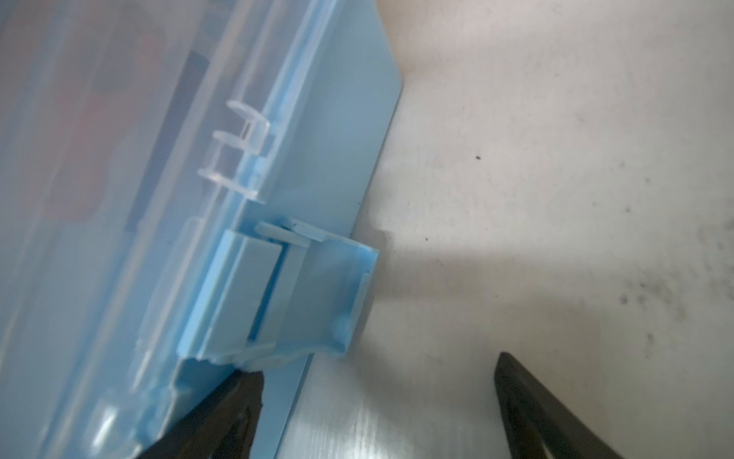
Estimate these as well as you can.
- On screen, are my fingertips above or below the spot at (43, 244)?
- below
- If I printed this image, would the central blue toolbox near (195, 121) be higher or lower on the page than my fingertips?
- higher
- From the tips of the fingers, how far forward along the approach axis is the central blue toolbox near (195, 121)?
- 0.011 metres
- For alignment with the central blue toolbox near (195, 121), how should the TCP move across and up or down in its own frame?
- left: 0.047 metres, then up: 0.081 metres
